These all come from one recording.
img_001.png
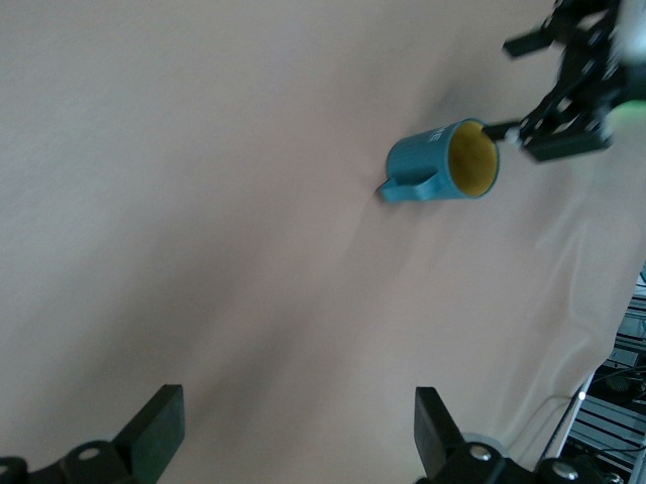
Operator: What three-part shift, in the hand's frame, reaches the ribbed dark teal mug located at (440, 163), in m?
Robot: right 0.121 / up 0.123 / forward 0.227
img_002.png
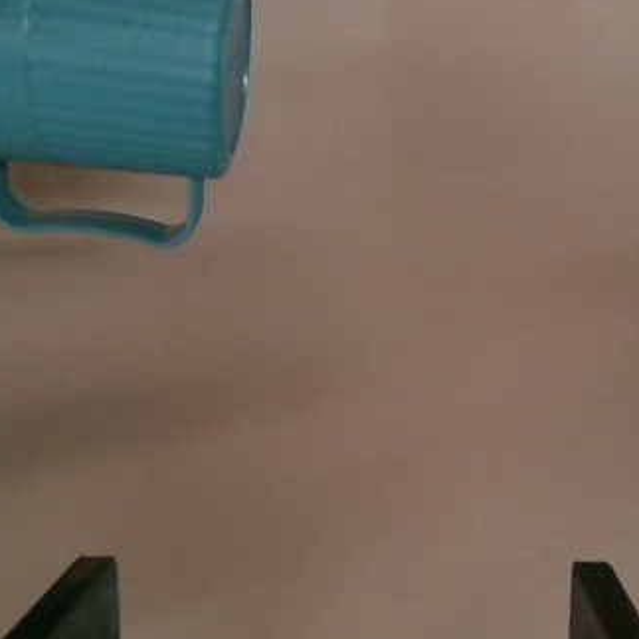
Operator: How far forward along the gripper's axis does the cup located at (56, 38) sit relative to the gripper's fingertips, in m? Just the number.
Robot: 0.072
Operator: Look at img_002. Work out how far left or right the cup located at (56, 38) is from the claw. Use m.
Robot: left 0.091
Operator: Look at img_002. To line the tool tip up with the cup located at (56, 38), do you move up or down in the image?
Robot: up
